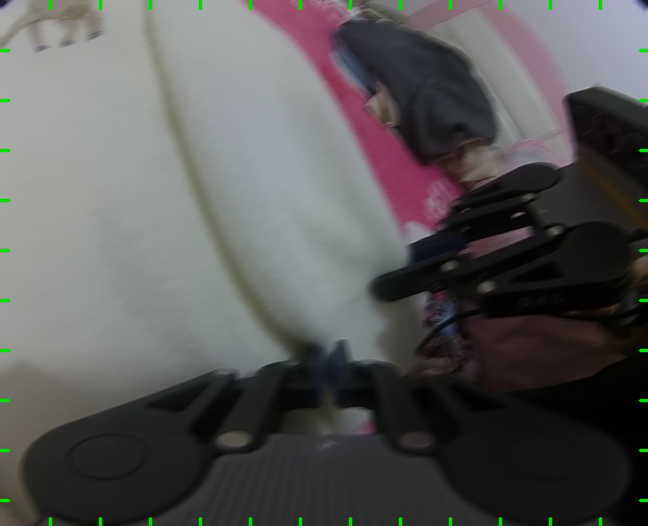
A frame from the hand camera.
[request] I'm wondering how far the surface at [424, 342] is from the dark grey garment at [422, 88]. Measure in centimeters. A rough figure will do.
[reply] around 39 cm
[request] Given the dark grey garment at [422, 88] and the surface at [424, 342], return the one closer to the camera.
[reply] the surface at [424, 342]
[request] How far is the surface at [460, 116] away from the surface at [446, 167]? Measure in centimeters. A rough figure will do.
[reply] around 13 cm
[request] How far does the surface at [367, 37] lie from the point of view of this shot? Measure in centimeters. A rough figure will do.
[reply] around 43 cm
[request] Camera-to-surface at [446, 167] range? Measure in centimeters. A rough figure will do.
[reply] around 56 cm
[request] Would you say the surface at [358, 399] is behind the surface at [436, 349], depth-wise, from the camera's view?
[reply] no
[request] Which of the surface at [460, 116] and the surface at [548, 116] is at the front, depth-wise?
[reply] the surface at [460, 116]
